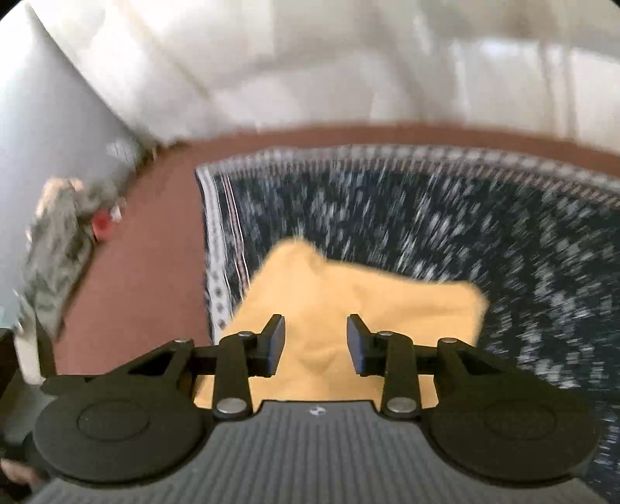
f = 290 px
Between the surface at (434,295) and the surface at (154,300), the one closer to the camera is the surface at (434,295).
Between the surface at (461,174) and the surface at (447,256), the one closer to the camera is the surface at (447,256).
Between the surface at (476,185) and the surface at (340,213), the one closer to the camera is the surface at (476,185).
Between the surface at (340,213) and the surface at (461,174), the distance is 14.4 cm.
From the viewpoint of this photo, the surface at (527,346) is 15.9 cm away.
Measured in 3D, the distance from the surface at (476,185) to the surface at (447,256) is 9.5 cm.
